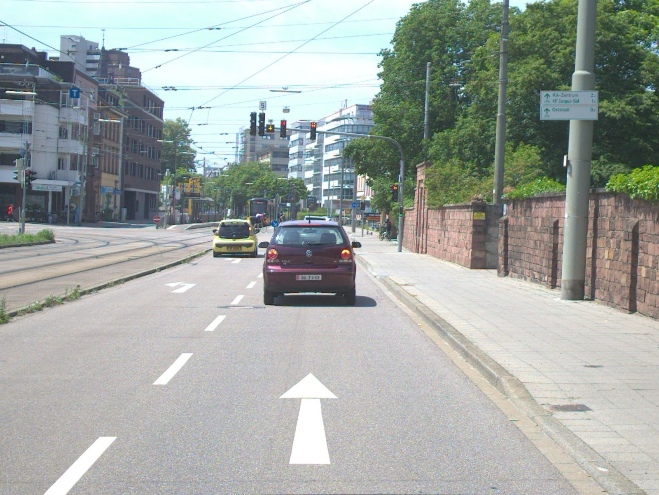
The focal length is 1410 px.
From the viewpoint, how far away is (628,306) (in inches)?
891

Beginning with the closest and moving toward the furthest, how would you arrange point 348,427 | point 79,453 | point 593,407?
point 79,453, point 348,427, point 593,407

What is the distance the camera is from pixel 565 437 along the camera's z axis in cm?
971

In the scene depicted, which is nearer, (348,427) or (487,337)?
(348,427)

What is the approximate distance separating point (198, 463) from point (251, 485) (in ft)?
2.66

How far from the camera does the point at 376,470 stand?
8666 millimetres

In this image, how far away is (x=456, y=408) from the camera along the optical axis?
11.1m

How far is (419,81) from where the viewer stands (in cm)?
7838

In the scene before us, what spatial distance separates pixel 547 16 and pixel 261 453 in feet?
191

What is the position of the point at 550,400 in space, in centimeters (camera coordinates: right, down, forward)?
(181, 124, 1154)

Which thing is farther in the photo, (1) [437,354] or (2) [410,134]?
(2) [410,134]

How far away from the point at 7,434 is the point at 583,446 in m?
3.97

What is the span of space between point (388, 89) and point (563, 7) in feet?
53.7

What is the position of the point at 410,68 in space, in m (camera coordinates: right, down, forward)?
(4.52, -9.93, 78.84)

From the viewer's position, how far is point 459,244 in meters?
49.4

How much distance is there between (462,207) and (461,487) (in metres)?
40.5

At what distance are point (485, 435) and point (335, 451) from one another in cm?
123

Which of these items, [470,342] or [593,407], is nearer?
[593,407]

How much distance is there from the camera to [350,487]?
26.3 feet

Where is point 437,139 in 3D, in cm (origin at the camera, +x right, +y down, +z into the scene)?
(564, -563, 7374)

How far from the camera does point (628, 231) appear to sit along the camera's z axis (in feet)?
75.6

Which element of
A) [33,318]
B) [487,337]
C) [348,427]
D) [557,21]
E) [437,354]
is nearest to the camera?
[348,427]

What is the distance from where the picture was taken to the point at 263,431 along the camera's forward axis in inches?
392
